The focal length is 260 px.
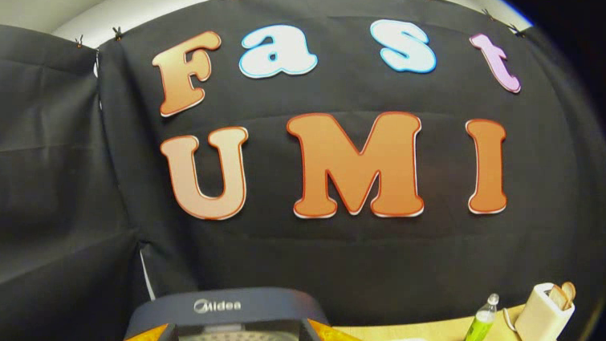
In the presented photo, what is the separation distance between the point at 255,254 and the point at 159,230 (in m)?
0.437

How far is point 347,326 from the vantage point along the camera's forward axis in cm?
67.1

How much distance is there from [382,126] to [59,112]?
3.504 feet

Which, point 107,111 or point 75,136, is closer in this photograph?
point 75,136

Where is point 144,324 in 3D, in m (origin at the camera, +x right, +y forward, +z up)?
(-0.119, 0.137, -0.137)

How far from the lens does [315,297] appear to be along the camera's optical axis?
69.4 centimetres

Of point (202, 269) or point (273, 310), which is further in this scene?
point (202, 269)

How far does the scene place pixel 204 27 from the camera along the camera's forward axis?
767 mm

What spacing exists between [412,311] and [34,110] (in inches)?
56.37

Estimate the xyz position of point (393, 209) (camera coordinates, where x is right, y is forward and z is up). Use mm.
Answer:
(244, 645, -103)

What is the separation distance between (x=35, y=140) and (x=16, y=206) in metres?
0.272

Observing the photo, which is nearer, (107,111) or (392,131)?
(392,131)

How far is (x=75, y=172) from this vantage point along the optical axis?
0.631 meters

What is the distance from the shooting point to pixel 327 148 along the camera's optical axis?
676mm

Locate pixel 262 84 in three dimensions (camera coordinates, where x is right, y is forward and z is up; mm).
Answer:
(-103, 725, 294)

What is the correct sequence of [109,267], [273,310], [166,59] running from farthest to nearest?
[166,59] > [109,267] > [273,310]

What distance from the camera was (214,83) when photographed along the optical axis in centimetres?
76.4

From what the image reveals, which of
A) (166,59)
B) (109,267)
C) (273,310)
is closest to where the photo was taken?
(273,310)

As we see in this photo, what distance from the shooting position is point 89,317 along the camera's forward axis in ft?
1.538

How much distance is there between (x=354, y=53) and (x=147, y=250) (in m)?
1.115

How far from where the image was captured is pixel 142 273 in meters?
0.829

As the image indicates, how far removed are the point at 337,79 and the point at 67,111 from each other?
95.6 cm

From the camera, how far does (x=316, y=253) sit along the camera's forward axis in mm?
691
